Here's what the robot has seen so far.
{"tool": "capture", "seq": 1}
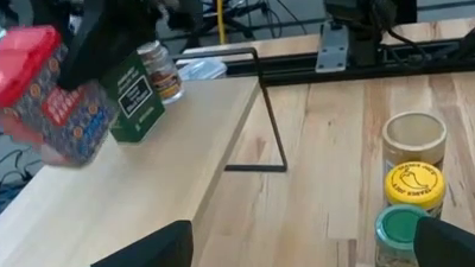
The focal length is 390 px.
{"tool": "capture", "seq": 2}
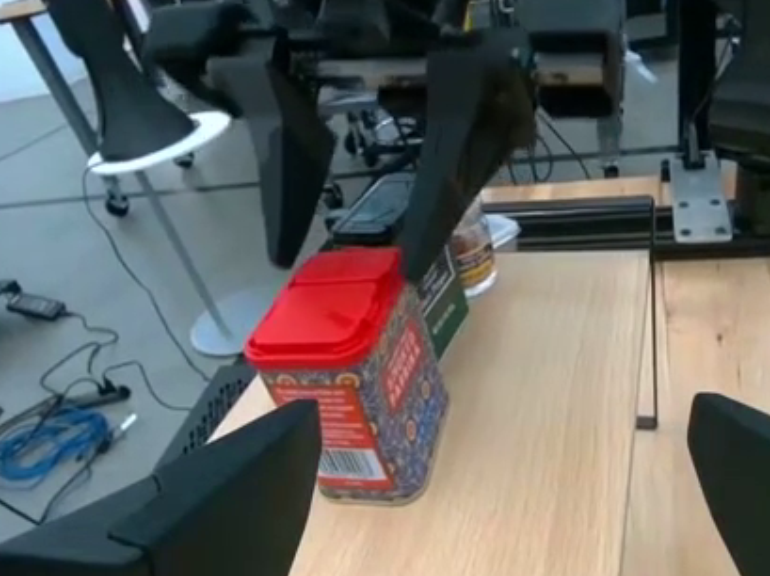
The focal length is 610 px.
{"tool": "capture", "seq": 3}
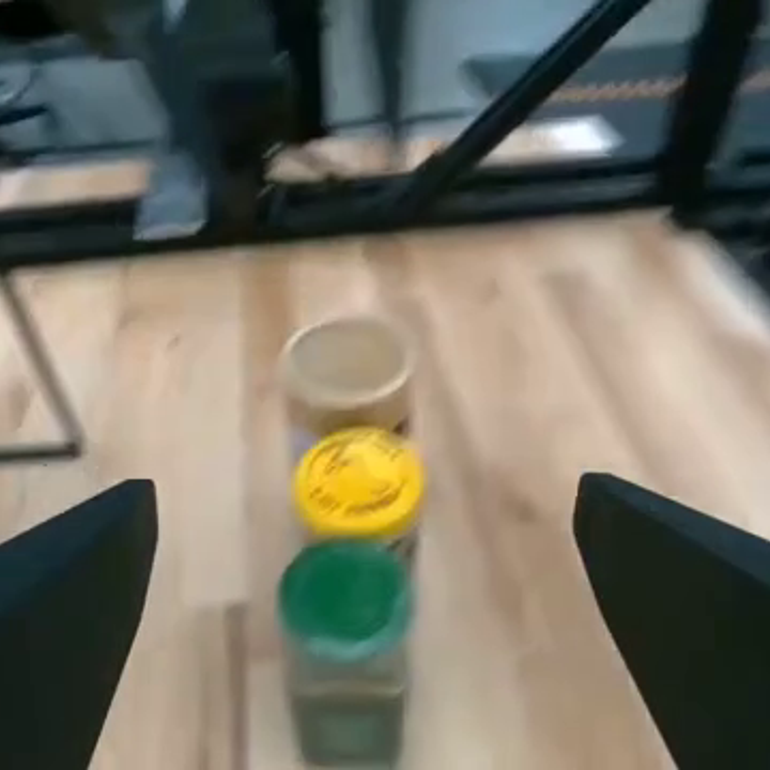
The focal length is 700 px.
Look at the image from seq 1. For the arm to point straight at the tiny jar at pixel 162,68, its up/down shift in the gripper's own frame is 0.8 in up.
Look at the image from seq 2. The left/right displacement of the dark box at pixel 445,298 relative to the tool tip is 0.7 in left.
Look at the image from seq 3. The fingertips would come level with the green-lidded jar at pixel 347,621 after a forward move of 3.3 in.
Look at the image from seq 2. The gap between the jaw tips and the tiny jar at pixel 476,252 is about 9.2 in.
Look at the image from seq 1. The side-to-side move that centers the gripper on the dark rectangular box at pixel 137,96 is 5.6 in left.
